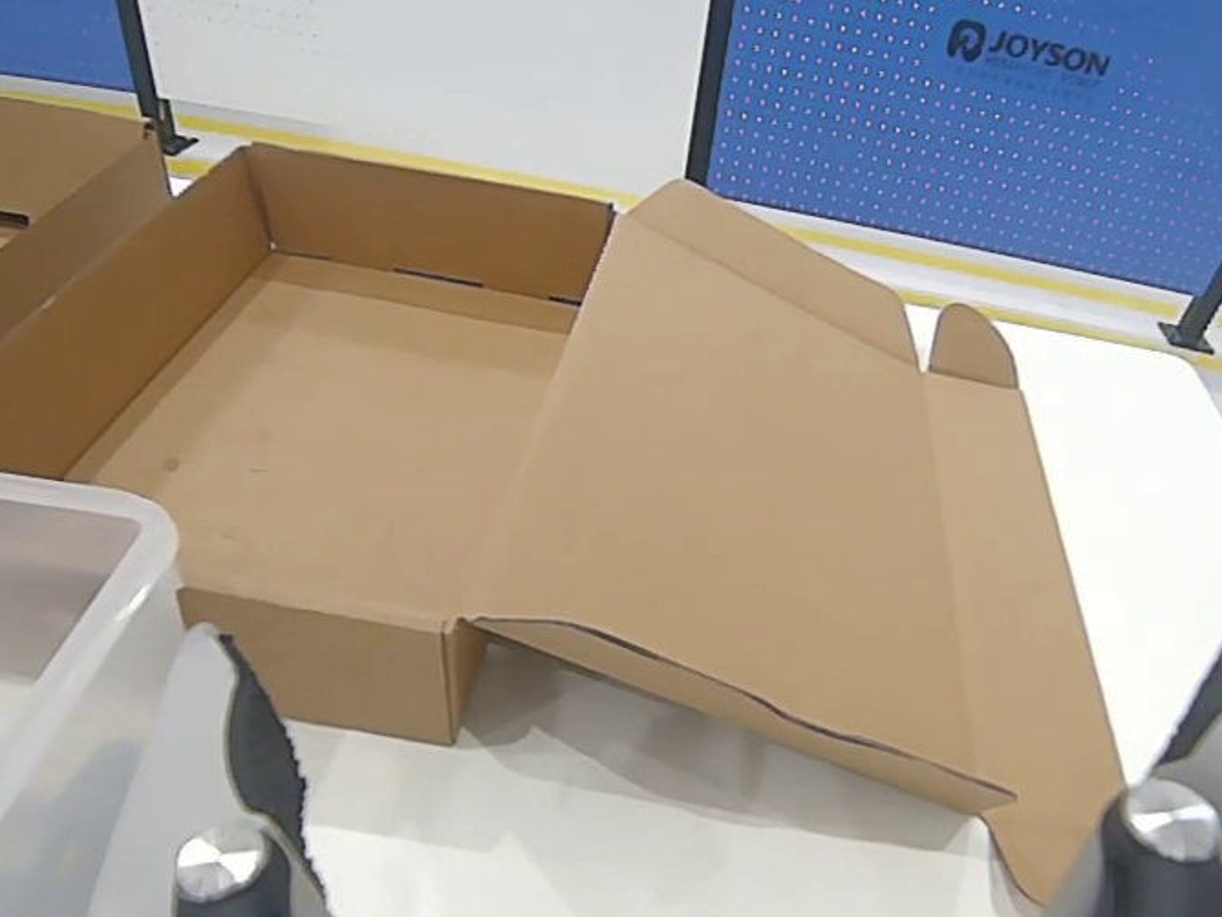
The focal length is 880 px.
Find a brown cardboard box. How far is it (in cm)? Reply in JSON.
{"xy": [712, 485], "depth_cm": 35.7}
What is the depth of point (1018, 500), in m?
0.464
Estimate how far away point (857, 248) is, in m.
2.464
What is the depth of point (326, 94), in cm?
231.2
